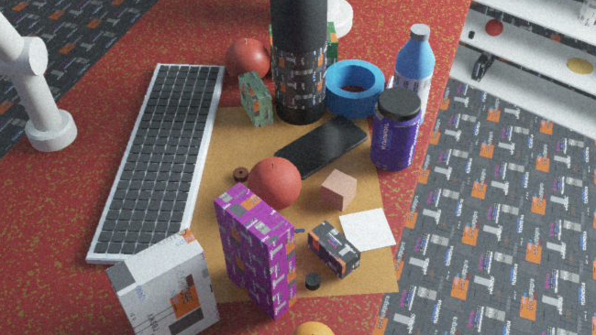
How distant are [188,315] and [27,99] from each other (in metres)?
0.441

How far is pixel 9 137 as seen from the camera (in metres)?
2.201

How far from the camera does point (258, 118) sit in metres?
0.986

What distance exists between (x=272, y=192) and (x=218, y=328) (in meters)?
0.197

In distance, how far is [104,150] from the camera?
97.2 cm

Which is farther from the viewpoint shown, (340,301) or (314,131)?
(314,131)

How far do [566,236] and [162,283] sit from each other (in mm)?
1596

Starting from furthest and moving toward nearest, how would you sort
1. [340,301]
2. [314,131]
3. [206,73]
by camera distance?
1. [206,73]
2. [314,131]
3. [340,301]

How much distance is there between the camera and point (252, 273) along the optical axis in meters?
0.720

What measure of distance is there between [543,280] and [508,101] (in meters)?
0.823

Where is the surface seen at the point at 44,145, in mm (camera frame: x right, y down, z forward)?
(-410, -37, 955)

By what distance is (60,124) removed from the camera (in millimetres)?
965

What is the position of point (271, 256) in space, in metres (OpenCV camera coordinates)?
(-0.029, 0.100, 0.653)

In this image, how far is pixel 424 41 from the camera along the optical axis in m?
0.881

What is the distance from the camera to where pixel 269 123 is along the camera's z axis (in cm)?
100.5

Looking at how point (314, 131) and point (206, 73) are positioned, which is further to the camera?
point (206, 73)

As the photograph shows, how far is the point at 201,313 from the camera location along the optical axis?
0.727 metres
